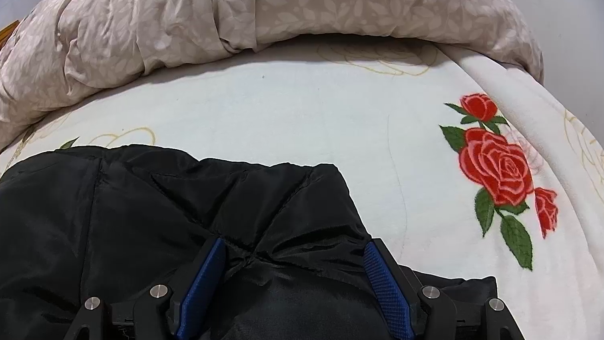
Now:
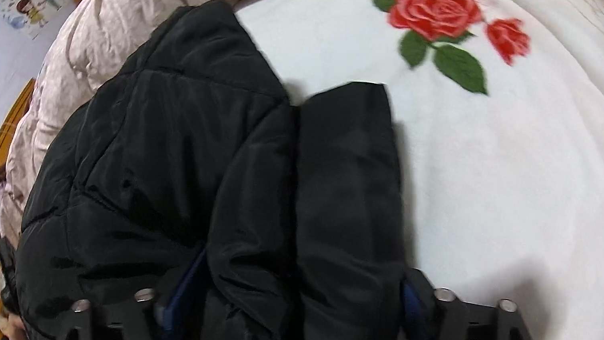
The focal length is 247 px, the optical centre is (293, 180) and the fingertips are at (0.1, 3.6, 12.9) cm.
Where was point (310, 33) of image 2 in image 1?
[380, 148]
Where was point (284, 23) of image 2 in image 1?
[344, 118]
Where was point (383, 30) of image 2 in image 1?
[458, 177]
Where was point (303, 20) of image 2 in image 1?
[369, 124]
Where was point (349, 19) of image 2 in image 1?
[421, 146]
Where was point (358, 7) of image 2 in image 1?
[428, 133]
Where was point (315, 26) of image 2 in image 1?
[385, 141]
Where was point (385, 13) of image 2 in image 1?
[456, 153]
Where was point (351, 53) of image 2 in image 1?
[432, 198]
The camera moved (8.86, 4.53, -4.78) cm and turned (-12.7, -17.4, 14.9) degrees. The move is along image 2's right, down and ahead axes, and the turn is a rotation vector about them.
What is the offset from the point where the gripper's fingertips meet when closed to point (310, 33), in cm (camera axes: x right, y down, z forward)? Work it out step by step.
Same point in image 1: (380, 148)
Lens distortion: noticeable, but triangulation still works here
Without the rotation = (380, 148) rotated by (12.7, 17.4, -14.9) degrees = (465, 40)
Parallax in x = 465 - 310 = 155 px
Pixels from centre = 465 - 293 = 172 px
Depth = (focal length * move right - pixels from centre * move ahead) / parallax = (247 * 8.86 - 172 * (-4.78)) / 155 = (2188.42 - (-822.16)) / 155 = 3010.58 / 155 = 19.4 cm
Right of the camera: about 1.5 cm
Down from the camera: about -13.3 cm
Offset = (right, down, depth) - fingertips = (1.5, -13.3, 19.4) - (0.1, 3.6, 12.9) = (1.4, -16.9, 6.5) cm
Between the fingers? no
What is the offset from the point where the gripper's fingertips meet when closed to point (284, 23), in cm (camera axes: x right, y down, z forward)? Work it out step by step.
Same point in image 1: (344, 118)
Lens distortion: noticeable, but triangulation still works here
Without the rotation = (344, 118) rotated by (12.7, 17.4, -14.9) degrees = (409, 19)
Parallax in x = 409 - 284 = 125 px
Pixels from centre = 409 - 293 = 116 px
Depth = (focal length * move right - pixels from centre * move ahead) / parallax = (247 * 8.86 - 116 * (-4.78)) / 125 = (2188.42 - (-554.48)) / 125 = 2742.9 / 125 = 21.9 cm
Right of the camera: about -0.9 cm
Down from the camera: about -16.3 cm
Offset = (right, down, depth) - fingertips = (-0.9, -16.3, 21.9) - (0.1, 3.6, 12.9) = (-1.0, -19.9, 9.0) cm
Between the fingers? no
